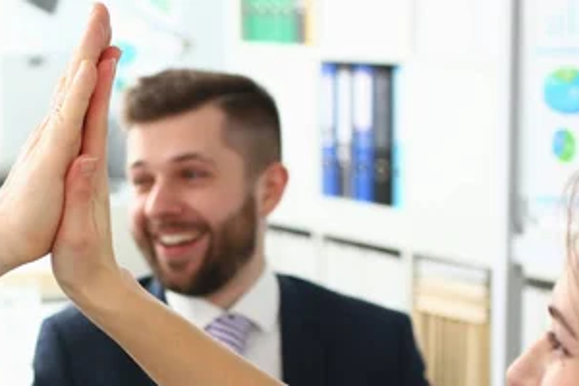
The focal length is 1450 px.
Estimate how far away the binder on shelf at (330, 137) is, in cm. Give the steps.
Edges: (329, 63), (331, 195)
True size ≈ 36.8 cm
Size in the image = sqrt((331 - 329)^2 + (195 - 63)^2) = 132 px
Distance = focal length * true size / size in the image = 1450 * 36.8 / 132 = 404.2 cm
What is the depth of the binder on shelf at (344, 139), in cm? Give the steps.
Edges: (344, 66), (344, 197)
True size ≈ 35.8 cm
Size in the image = 197 - 66 = 131 px
Distance = focal length * true size / size in the image = 1450 * 35.8 / 131 = 396.3 cm
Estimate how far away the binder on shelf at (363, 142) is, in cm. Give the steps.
Edges: (363, 66), (363, 200)
True size ≈ 36.1 cm
Size in the image = 200 - 66 = 134 px
Distance = focal length * true size / size in the image = 1450 * 36.1 / 134 = 390.6 cm
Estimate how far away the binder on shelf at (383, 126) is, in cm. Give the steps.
Edges: (383, 66), (383, 204)
True size ≈ 36.5 cm
Size in the image = 204 - 66 = 138 px
Distance = focal length * true size / size in the image = 1450 * 36.5 / 138 = 383.5 cm
